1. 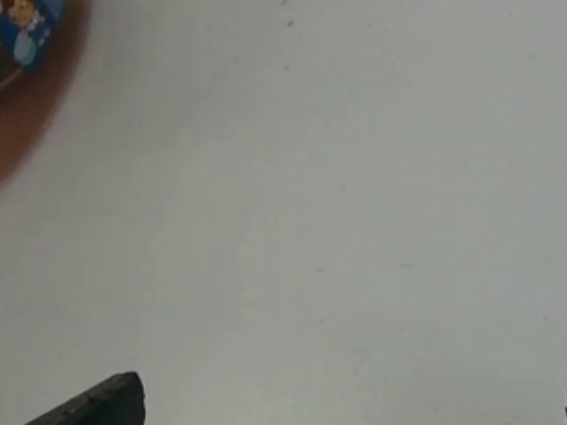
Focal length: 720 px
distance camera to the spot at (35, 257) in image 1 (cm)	59
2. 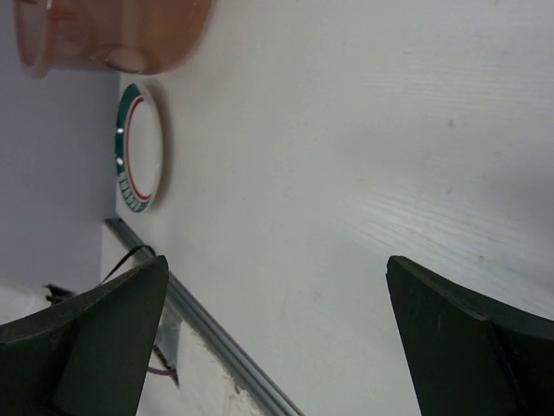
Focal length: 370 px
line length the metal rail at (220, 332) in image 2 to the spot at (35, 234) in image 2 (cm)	50
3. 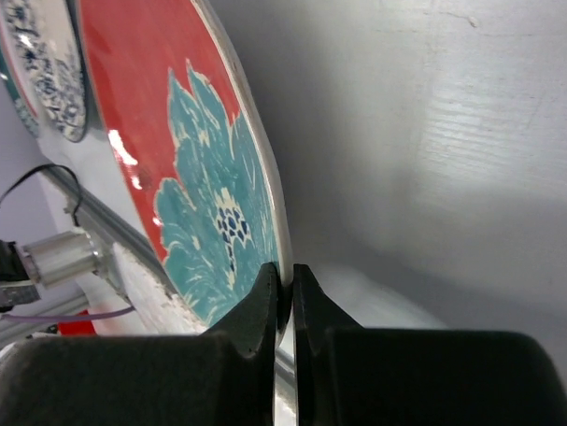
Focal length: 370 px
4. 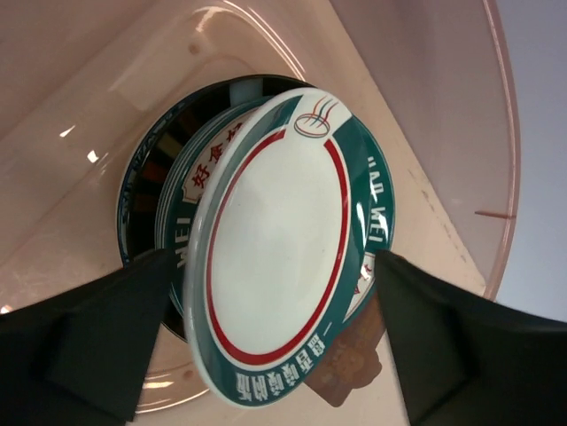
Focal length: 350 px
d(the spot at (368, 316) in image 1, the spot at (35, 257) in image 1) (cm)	29
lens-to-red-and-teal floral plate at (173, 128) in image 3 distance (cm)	21
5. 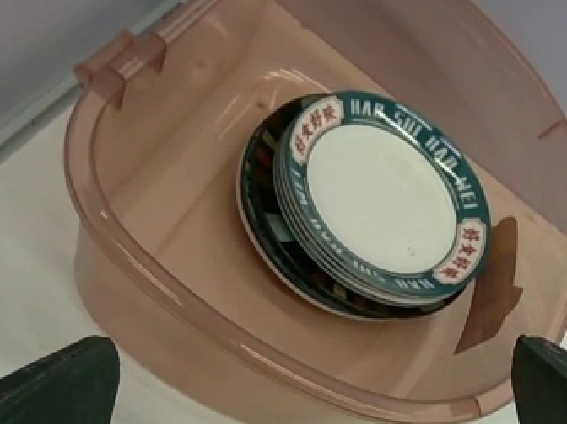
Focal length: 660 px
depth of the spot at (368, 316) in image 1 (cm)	45
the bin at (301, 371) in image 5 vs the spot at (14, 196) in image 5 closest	bin at (301, 371) in image 5
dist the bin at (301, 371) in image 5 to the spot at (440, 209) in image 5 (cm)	29
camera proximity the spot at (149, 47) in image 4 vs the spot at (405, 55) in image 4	spot at (149, 47) in image 4
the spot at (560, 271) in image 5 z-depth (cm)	47
